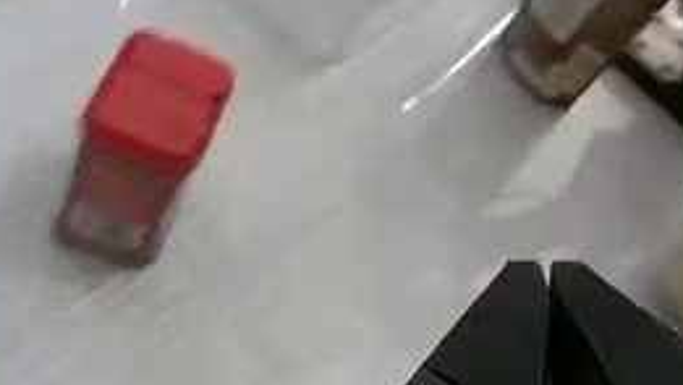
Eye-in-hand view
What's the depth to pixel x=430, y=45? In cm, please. 57.1 cm.
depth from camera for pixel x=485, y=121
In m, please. 0.548 m.
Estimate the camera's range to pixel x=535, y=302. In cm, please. 8.9 cm.
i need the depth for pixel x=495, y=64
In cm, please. 58.7 cm.
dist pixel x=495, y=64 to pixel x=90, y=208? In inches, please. 12.5 in.
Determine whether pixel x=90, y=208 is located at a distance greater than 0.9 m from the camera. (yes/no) No.
